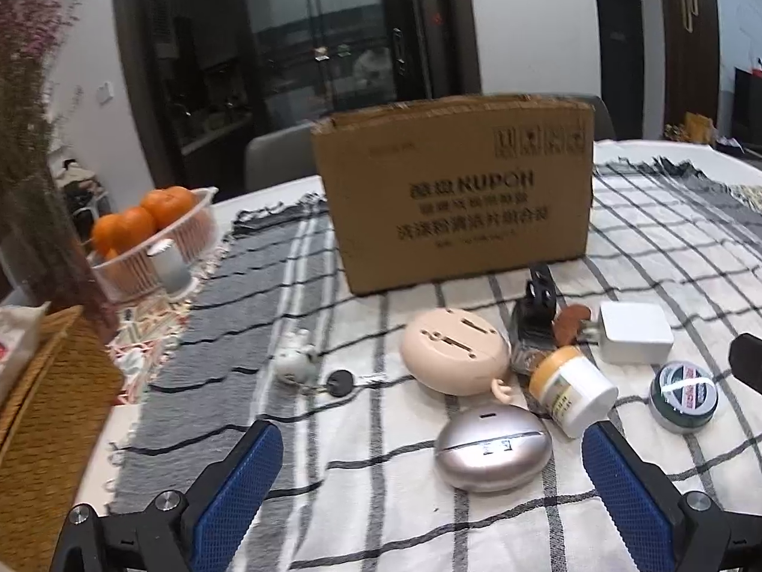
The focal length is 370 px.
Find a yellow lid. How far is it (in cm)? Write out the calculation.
Pixel: (570, 351)
Opposite edges: (530, 393), (573, 346)
Apparent span = sqrt((573 - 530)^2 + (393 - 346)^2) = 64 px
Actual span ≈ 3.7 cm
Depth = focal length * actual span / apparent span = 370 * 3.7 / 64 = 21.4 cm
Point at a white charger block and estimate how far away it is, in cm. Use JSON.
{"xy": [637, 332], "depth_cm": 22.9}
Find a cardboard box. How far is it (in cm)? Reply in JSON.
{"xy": [457, 186], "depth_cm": 27.8}
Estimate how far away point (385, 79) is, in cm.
135.6
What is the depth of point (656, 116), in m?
2.222
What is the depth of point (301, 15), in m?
1.094
